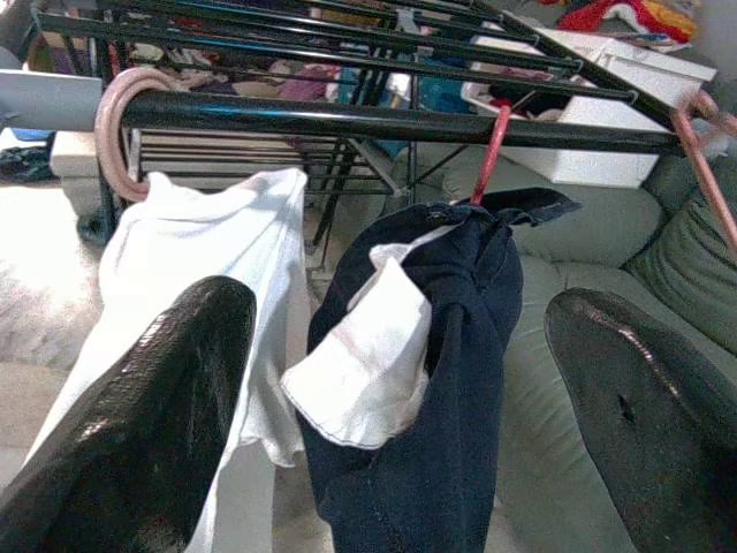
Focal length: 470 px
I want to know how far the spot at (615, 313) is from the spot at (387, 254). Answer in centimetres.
It's about 28.5 cm.
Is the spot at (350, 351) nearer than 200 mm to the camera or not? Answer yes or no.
no
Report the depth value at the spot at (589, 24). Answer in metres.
It's about 0.998 m away.
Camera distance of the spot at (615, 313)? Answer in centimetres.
8.0 cm.
